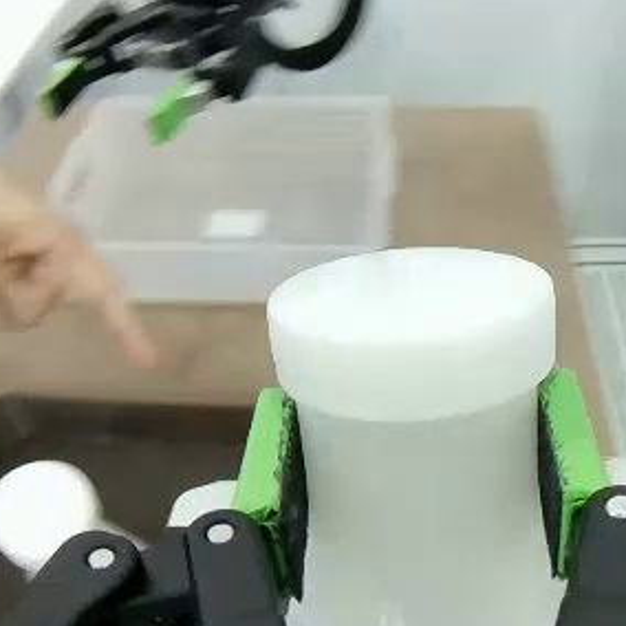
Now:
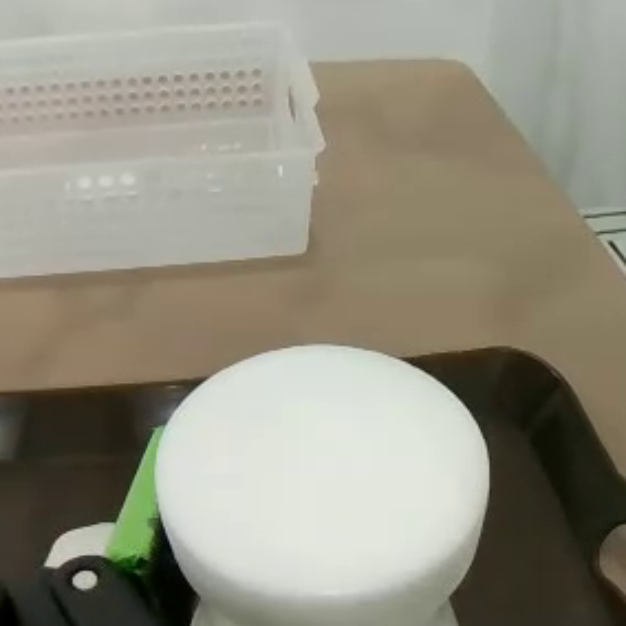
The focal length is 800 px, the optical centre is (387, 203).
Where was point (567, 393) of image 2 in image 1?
hidden
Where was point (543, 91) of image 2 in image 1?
out of view
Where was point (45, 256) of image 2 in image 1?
[190, 293]
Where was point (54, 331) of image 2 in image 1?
[194, 349]
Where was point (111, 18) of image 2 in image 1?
hidden
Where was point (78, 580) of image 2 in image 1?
on the gripper
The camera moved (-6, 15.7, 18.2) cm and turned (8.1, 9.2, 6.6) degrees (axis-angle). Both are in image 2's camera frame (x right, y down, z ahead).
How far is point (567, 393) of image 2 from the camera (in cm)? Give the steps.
In image 1: hidden, so can't triangulate
Depth by eye ~ 34.2 cm
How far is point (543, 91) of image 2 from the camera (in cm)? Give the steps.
In image 1: out of view, so can't triangulate
Depth by eye ~ 142.7 cm
